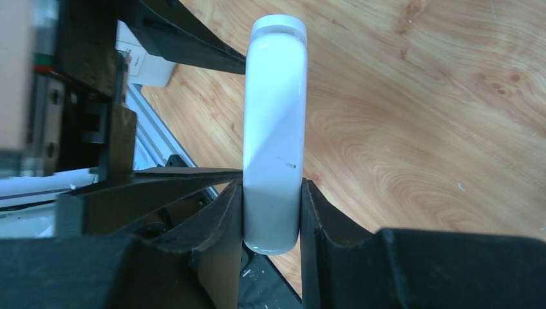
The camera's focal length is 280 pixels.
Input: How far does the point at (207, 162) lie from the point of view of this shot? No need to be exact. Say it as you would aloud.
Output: thirty-nine centimetres
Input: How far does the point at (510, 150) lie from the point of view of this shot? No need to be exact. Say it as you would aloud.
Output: nineteen centimetres
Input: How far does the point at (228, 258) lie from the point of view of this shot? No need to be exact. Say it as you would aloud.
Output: ten centimetres
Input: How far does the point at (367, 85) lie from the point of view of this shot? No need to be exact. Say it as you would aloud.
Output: twenty-five centimetres
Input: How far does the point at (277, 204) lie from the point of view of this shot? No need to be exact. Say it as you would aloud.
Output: thirteen centimetres
